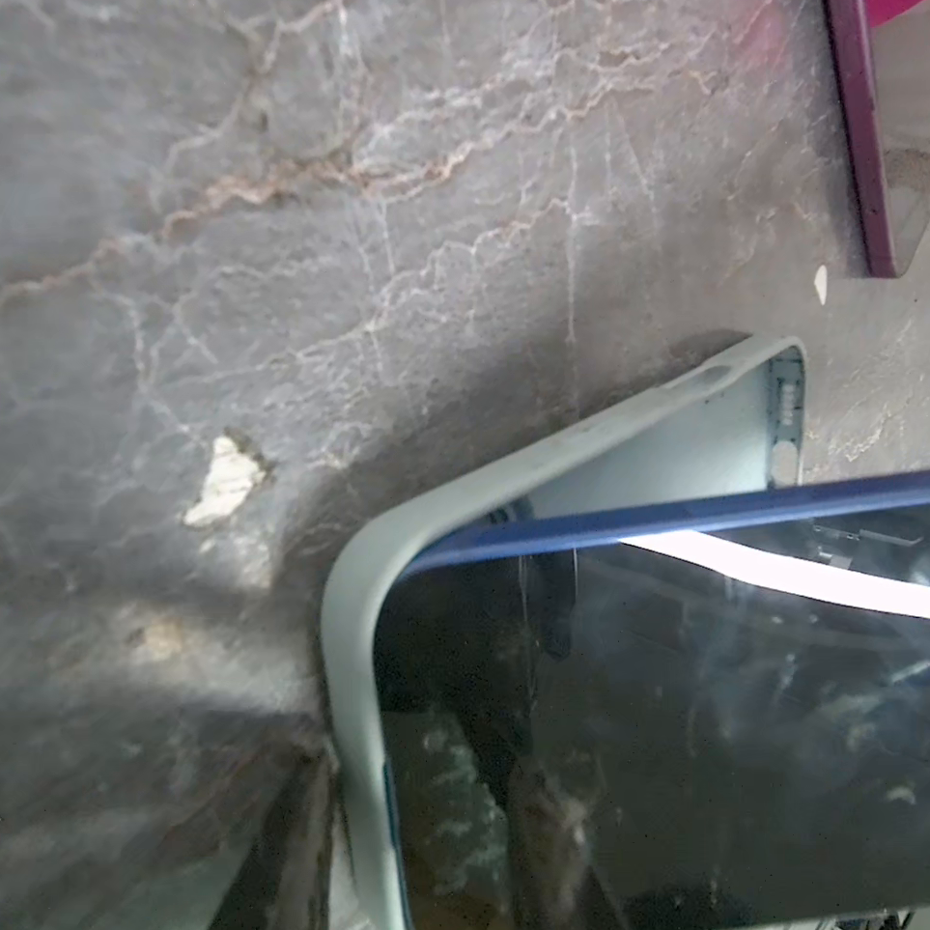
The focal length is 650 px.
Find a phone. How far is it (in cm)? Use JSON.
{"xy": [795, 679], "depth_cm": 9.2}
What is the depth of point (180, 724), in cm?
8.3
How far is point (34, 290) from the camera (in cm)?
6.6
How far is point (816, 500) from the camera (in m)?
0.089
